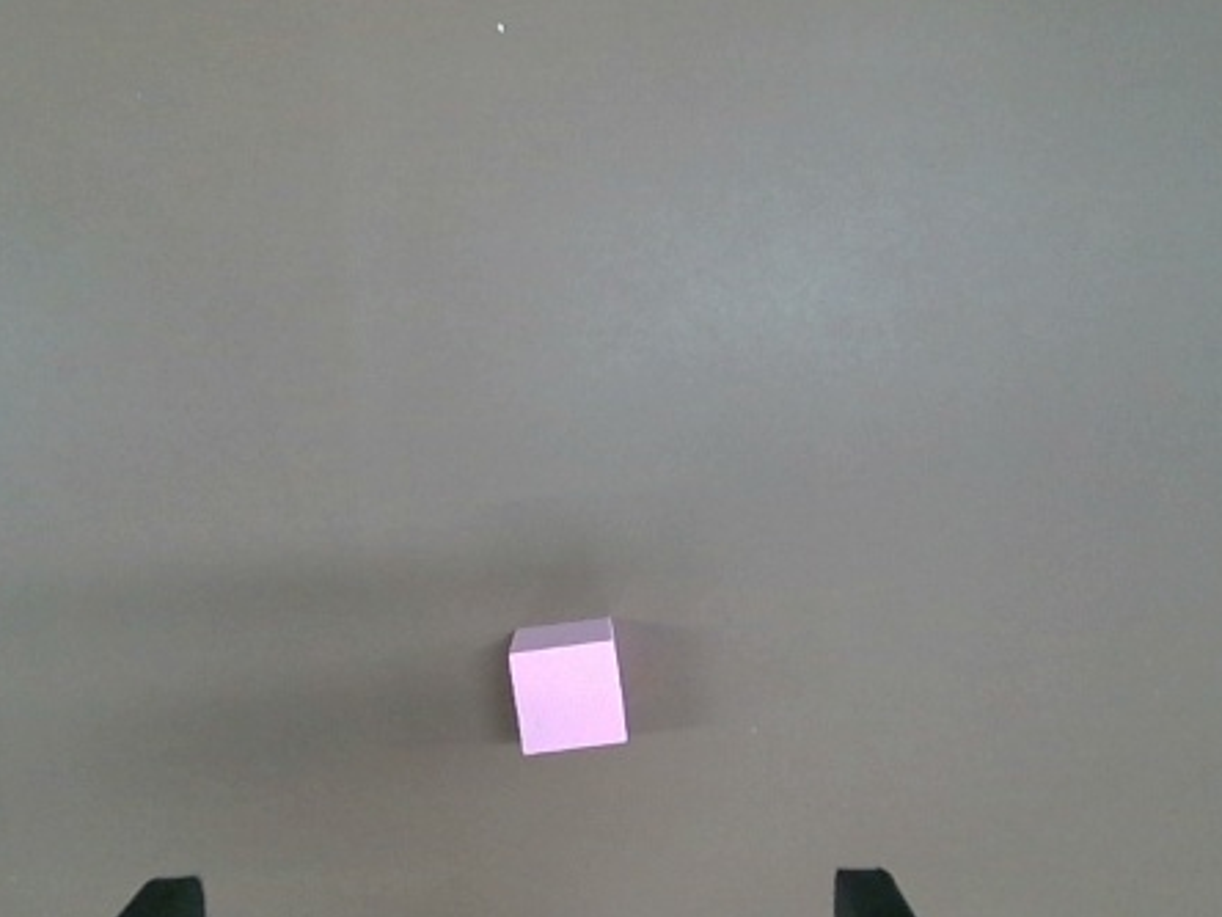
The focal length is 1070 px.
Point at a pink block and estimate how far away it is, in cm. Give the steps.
Pixel: (565, 665)
Endpoints: (559, 626), (574, 746)
Size in the image = √((574 - 559)² + (746 - 626)²) = 121 px
Actual size ≈ 6.9 cm
Distance from the camera = focal length × actual size / size in the image = 1070 × 6.9 / 121 = 61.0 cm
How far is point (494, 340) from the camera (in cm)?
64.2
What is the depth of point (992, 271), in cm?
63.1
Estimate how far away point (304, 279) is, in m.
0.640
